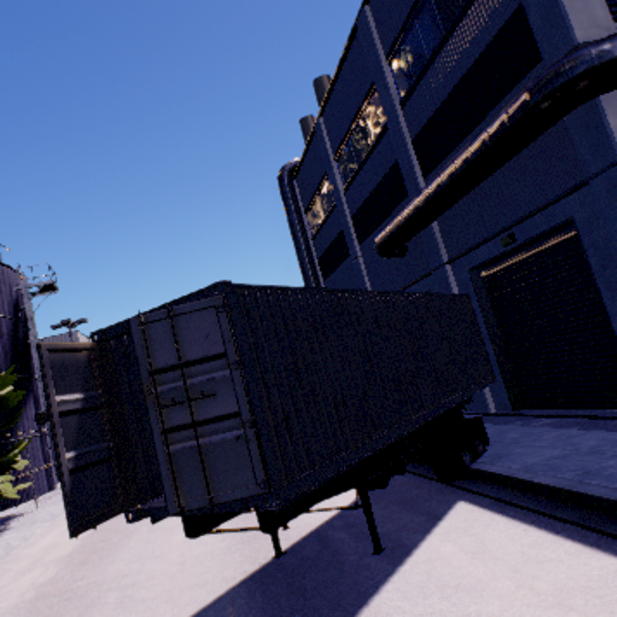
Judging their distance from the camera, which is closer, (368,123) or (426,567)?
(426,567)

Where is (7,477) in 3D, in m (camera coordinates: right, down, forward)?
(-11.49, 6.46, 19.90)

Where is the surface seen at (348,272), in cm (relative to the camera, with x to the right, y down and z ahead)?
(195, -195, 2985)

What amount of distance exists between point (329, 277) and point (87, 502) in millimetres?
28113

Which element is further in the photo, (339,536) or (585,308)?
(585,308)

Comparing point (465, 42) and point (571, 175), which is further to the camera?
point (465, 42)

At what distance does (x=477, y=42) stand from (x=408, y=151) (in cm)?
501

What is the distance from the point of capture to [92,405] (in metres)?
6.46

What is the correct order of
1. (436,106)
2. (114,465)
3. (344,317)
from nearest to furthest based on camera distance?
(114,465), (344,317), (436,106)

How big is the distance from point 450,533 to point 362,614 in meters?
2.54

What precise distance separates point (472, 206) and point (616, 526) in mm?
11609

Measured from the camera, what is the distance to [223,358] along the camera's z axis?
5869 millimetres

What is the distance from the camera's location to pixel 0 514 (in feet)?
73.1

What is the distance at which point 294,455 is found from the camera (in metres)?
6.25

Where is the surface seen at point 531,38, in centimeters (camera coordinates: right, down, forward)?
(498, -615, 1325)

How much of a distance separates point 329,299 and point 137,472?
3.57m

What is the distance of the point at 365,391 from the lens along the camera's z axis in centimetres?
831

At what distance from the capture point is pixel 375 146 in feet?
74.6

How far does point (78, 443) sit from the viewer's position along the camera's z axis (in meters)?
6.08

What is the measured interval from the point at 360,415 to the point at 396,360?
2.07m

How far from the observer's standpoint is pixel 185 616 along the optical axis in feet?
23.1

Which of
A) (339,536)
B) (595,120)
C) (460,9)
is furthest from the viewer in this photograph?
(460,9)

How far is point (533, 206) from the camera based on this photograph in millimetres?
14587
